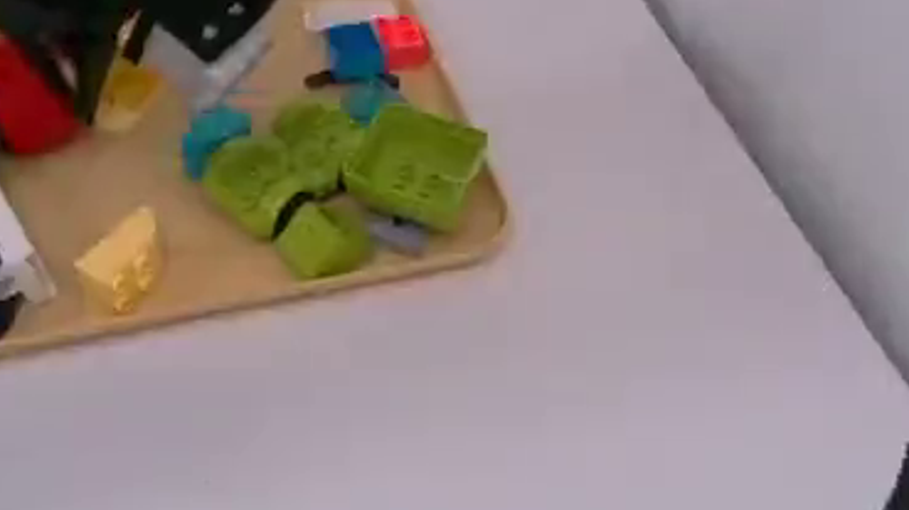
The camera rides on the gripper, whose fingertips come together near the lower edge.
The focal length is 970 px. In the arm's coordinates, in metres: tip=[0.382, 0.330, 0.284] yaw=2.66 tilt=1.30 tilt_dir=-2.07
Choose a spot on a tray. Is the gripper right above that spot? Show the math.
Tray: pixel (190, 306)
Where the gripper would land: below the image
Error right in the image ≈ -0.105 m
Error up in the image ≈ 0.262 m
Image right, in the arm's axes = (cos(yaw), sin(yaw)) = (cos(2.66), sin(2.66)) = (-0.886, 0.463)
Image up, in the arm's axes = (-sin(yaw), cos(yaw)) = (-0.463, -0.886)
Move = error right · image right + error up · image up = -0.105 · (-0.886, 0.463) + 0.262 · (-0.463, -0.886) = (-0.028, -0.281) m
New position = tip + move = (0.382, 0.330) + (-0.028, -0.281) = (0.354, 0.049) m
Length of the move = √((-0.028)² + (-0.281)²) = 0.282 m
Lined up (within 0.02 m)? 0.282 ≥ 0.02, so no
